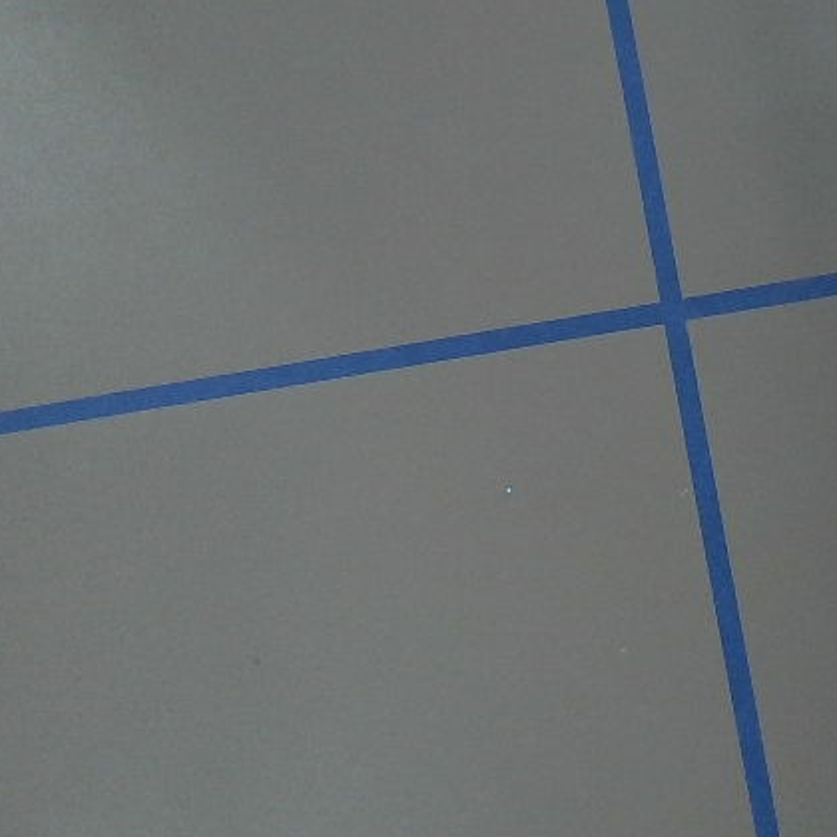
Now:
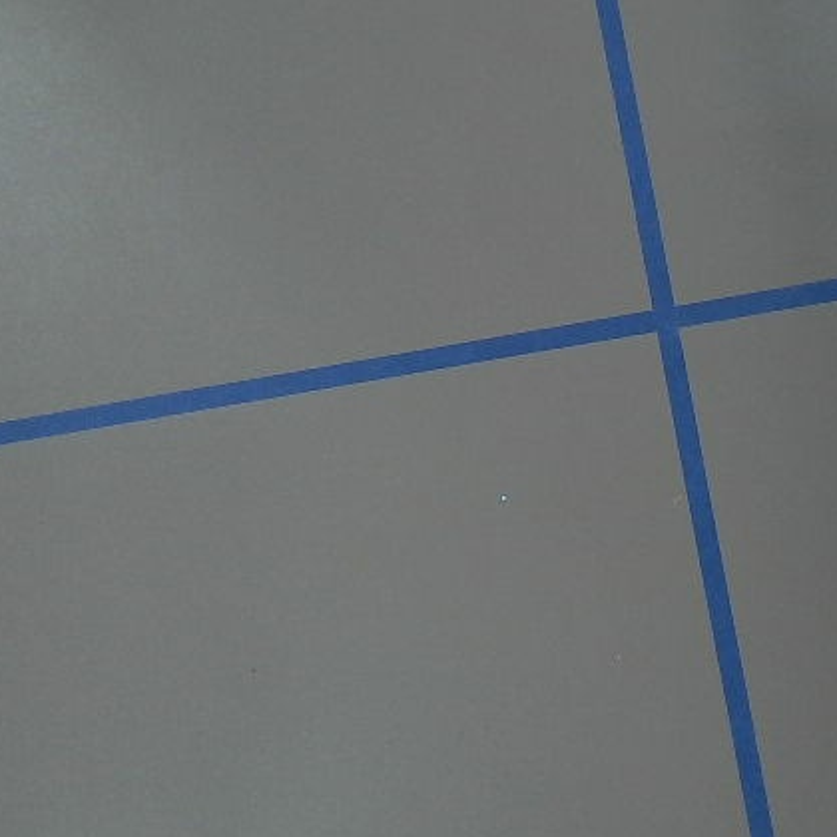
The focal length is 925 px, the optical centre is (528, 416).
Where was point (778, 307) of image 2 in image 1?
[785, 300]
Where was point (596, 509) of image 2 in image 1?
[602, 501]
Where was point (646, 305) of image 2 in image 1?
[654, 298]
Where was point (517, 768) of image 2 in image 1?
[521, 761]
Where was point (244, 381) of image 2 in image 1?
[248, 371]
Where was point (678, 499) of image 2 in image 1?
[684, 492]
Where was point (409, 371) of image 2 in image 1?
[414, 362]
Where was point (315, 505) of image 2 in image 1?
[319, 496]
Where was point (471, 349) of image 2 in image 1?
[477, 340]
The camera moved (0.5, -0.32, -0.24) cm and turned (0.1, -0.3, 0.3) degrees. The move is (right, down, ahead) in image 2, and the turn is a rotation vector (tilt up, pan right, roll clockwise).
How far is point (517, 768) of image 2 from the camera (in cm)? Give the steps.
Match in image 1: (521, 761)
Lens distortion: small
With the camera's turn undone = (521, 761) rotated by (-0.1, 0.3, -0.3) degrees = (528, 763)
Shift in x = 528 − 517 = 11 px
Pixels from centre = 528 − 528 = 0 px
Depth = (focal length × move right − pixels from centre × move ahead) / shift = (925 × 0.5 − 0 × (-0.24)) / 11 = (462.5 − 0) / 11 = 462.5 / 11 = 42.0 cm
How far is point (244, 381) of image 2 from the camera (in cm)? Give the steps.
Match in image 1: (248, 371)
Lens distortion: small
With the camera's turn undone = (248, 371) rotated by (-0.1, 0.3, -0.3) degrees = (253, 374)
Shift in x = 253 − 244 = 9 px, too small to triangulate
Estimated depth ≈ 42.8 cm
